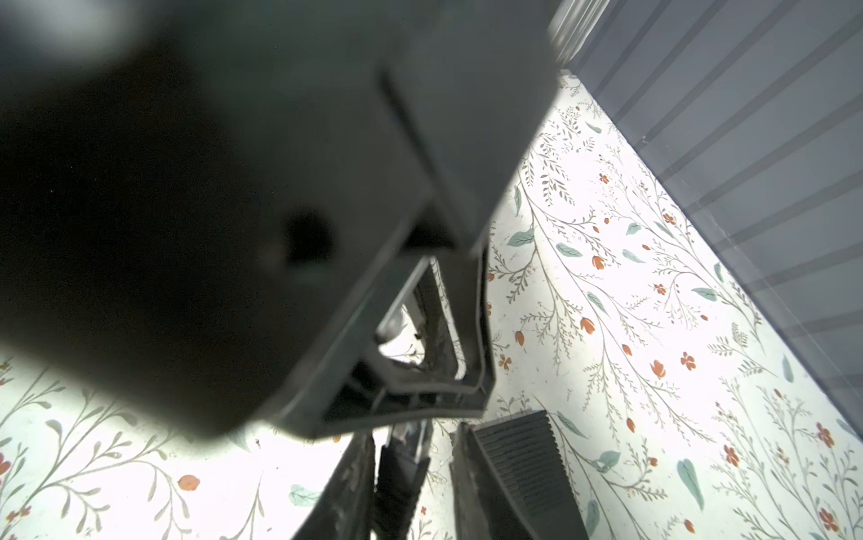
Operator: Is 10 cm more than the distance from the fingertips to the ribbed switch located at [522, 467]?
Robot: Nope.
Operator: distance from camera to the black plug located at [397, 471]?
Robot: ~8 cm.
